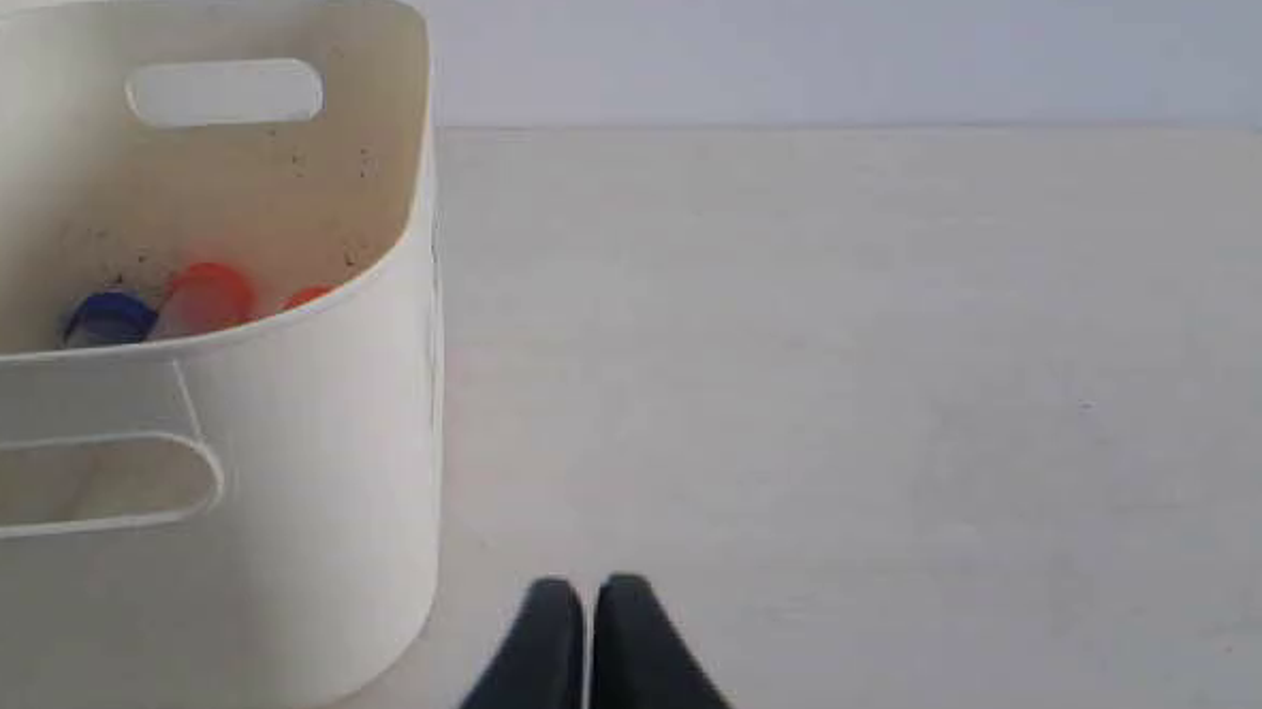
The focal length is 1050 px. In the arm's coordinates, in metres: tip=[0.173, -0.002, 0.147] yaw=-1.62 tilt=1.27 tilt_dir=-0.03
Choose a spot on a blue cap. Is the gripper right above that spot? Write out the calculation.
Blue cap: pixel (107, 312)
Where the gripper would land: below the image
Error right in the image: about -0.212 m
Error up in the image: about 0.298 m
Image right, in the arm's axes = (cos(yaw), sin(yaw)) = (cos(-1.62), sin(-1.62)) = (-0.049, -0.999)
Image up, in the arm's axes = (-sin(yaw), cos(yaw)) = (0.999, -0.049)
Move = error right * image right + error up * image up = -0.212 * (-0.049, -0.999) + 0.298 * (0.999, -0.049) = (0.308, 0.197) m
Target = tip + move = (0.173, -0.002) + (0.308, 0.197) = (0.481, 0.195) m
Length of the move = sqrt(0.308^2 + 0.197^2) = 0.366 m
Lined up (within 0.02 m)? 0.366 >= 0.02, so no
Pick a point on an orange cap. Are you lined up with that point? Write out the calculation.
Orange cap: pixel (208, 291)
Where the gripper would land: below the image
Error right in the image: about -0.175 m
Error up in the image: about 0.317 m
Image right, in the arm's axes = (cos(yaw), sin(yaw)) = (cos(-1.62), sin(-1.62)) = (-0.049, -0.999)
Image up, in the arm's axes = (-sin(yaw), cos(yaw)) = (0.999, -0.049)
Move = error right * image right + error up * image up = -0.175 * (-0.049, -0.999) + 0.317 * (0.999, -0.049) = (0.325, 0.159) m
Target = tip + move = (0.173, -0.002) + (0.325, 0.159) = (0.498, 0.157) m
Length of the move = sqrt(0.325^2 + 0.159^2) = 0.362 m
Lined up (within 0.02 m)? 0.362 >= 0.02, so no
